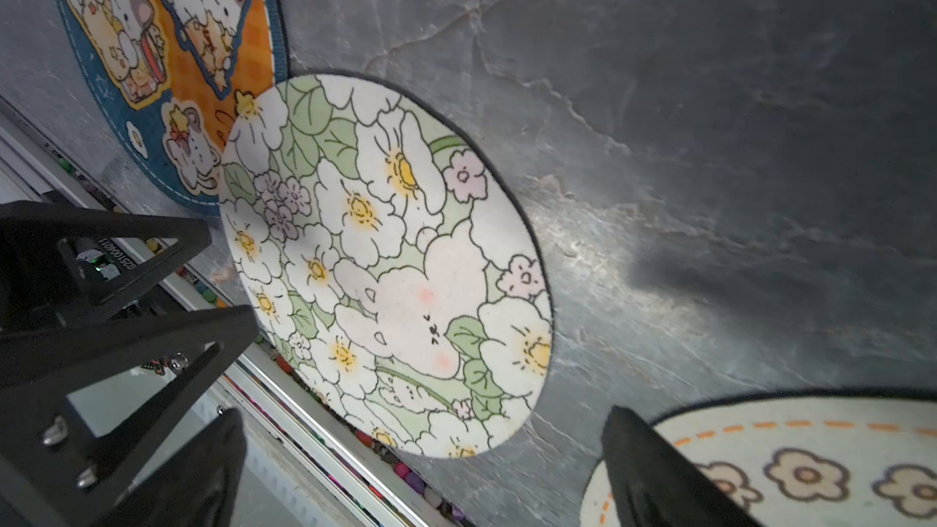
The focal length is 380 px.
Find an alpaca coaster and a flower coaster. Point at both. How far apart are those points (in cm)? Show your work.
Alpaca coaster: pixel (168, 7), depth ~ 17.2 cm
Flower coaster: pixel (384, 251), depth ~ 16.1 cm
Gap in the image plane ~ 14.2 cm
Depth gap = 17.2 - 16.1 = 1.1 cm
Straight-line distance = sqrt(gap in the image plane**2 + depth gap**2) = sqrt(14.2**2 + 1.1**2) = 14.2 cm
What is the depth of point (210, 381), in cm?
14.9
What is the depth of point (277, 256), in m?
0.198
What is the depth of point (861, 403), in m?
0.100
